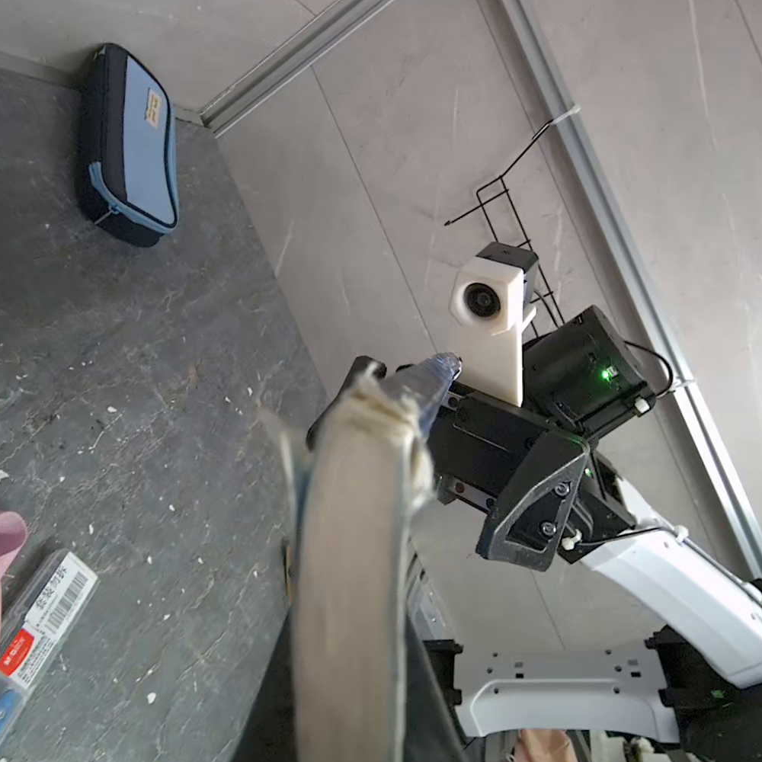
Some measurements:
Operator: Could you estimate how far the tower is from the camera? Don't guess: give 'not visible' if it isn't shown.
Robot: not visible
